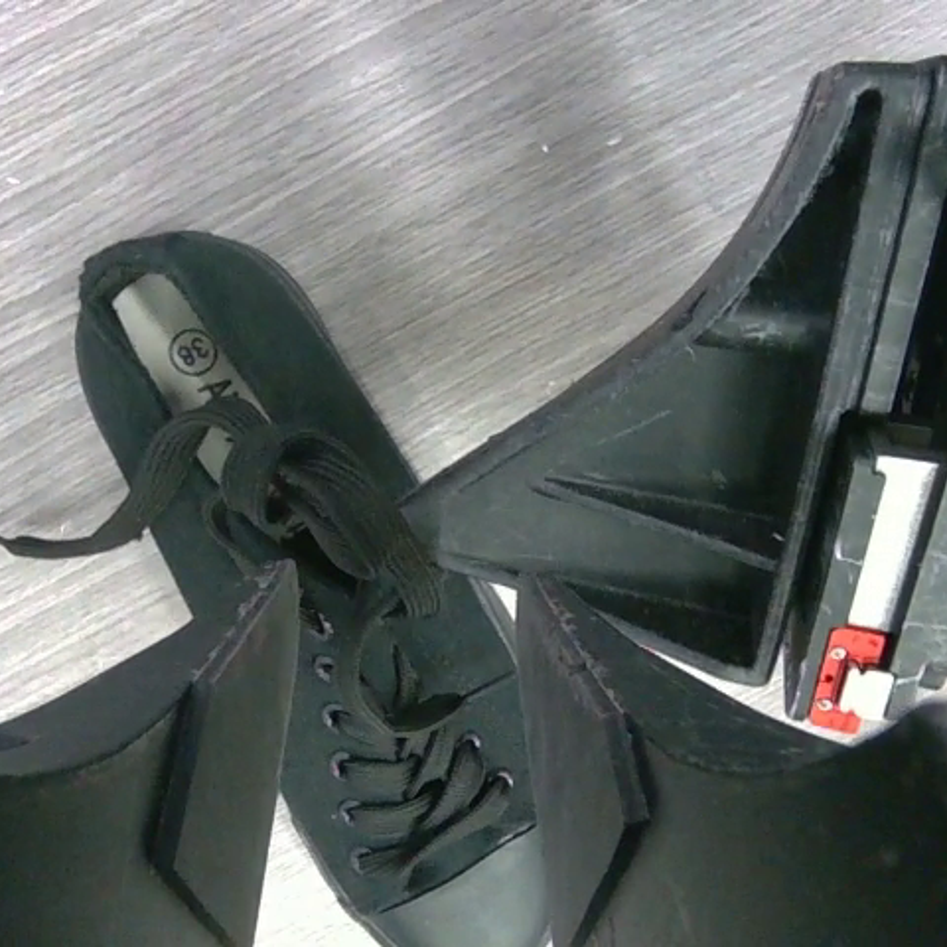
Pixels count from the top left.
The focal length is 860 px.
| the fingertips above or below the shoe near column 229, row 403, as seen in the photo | below |
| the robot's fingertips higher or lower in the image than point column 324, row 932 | higher |
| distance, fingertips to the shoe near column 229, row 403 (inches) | 2.9 |
